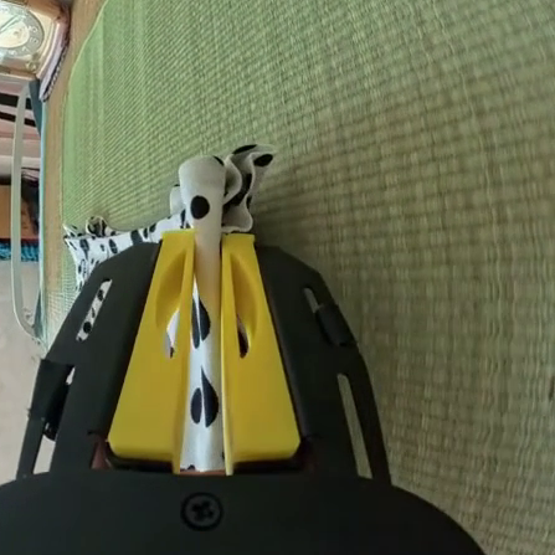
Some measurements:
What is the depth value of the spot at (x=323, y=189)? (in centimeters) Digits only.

20.8

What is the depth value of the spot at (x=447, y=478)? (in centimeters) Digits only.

15.7

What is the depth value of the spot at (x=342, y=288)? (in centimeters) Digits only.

20.3

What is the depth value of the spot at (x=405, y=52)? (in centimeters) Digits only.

15.8

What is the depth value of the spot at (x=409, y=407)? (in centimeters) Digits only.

17.5

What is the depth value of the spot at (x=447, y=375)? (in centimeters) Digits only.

16.1

